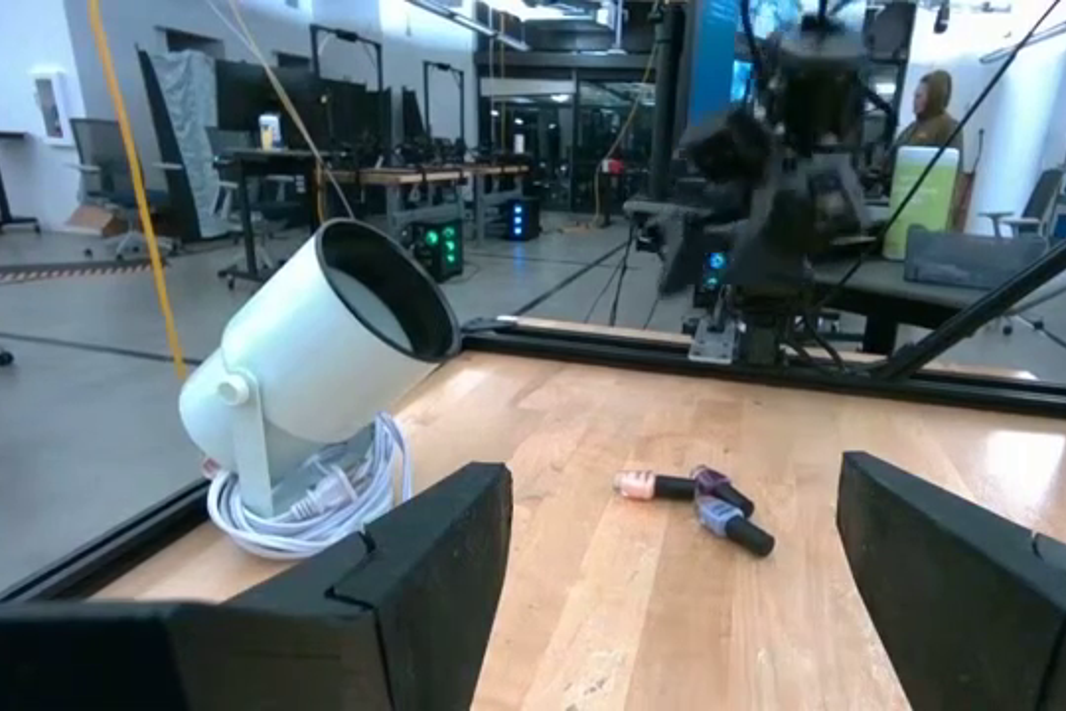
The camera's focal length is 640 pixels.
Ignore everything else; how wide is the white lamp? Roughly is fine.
Maybe 98 millimeters.
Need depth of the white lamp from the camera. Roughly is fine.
Close to 347 millimeters.
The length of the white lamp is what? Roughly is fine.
Approximately 174 millimeters.
